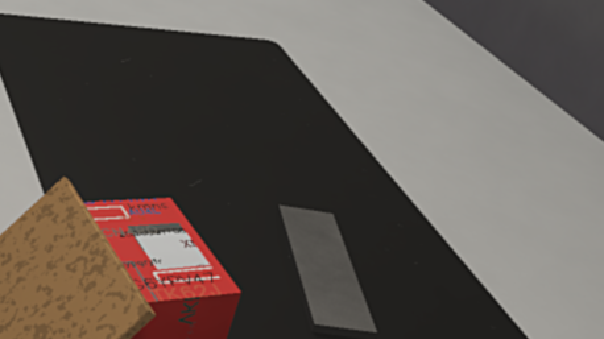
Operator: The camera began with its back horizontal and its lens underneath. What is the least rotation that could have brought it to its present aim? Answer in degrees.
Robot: 63°
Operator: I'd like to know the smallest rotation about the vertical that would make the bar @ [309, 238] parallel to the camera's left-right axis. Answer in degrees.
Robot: 79°
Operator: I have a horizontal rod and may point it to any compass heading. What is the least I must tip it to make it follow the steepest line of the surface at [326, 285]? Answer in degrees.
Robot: 0°
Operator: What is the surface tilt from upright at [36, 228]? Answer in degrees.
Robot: 39°
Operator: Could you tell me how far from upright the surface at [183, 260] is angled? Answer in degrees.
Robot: 90°
